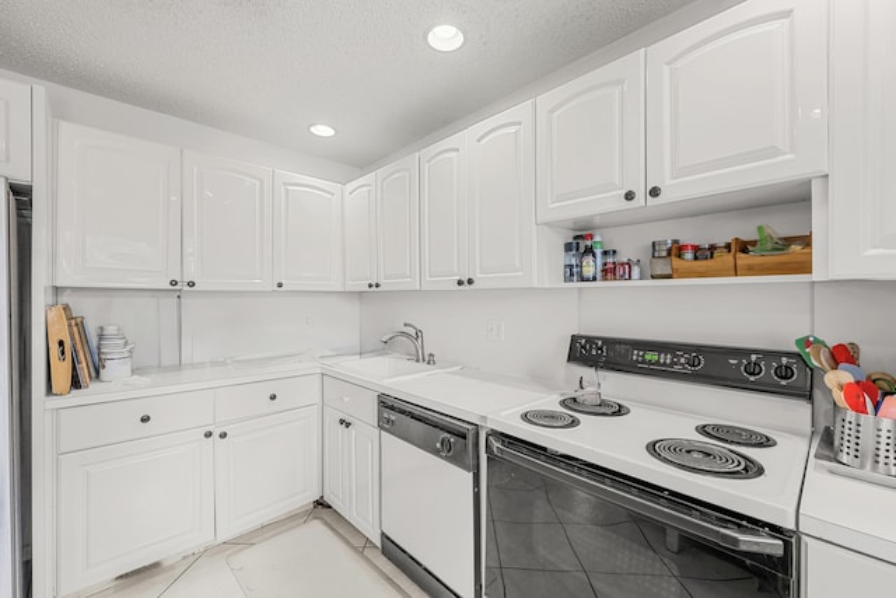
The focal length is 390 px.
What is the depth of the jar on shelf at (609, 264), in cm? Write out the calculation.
Edges: (609, 249), (608, 280)
True size ≈ 13.4 cm
Apparent size = √((609 - 608)² + (280 - 249)²) = 31 px
Depth = focal length × true size / apparent size = 390 × 13.4 / 31 = 168.6 cm
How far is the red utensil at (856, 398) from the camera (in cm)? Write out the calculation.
Edges: (855, 381), (855, 412)
True size ≈ 7.6 cm
Apparent size = 412 - 381 = 31 px
Depth = focal length × true size / apparent size = 390 × 7.6 / 31 = 95.6 cm
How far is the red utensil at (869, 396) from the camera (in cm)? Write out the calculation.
Edges: (865, 379), (876, 415)
True size ≈ 9.5 cm
Apparent size = √((876 - 865)² + (415 - 379)²) = 38 px
Depth = focal length × true size / apparent size = 390 × 9.5 / 38 = 97.5 cm
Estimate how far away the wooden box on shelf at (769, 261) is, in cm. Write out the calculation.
Edges: (734, 257), (812, 255)
True size ≈ 24.3 cm
Apparent size = √((812 - 734)² + (257 - 255)²) = 78 px
Depth = focal length × true size / apparent size = 390 × 24.3 / 78 = 121.5 cm
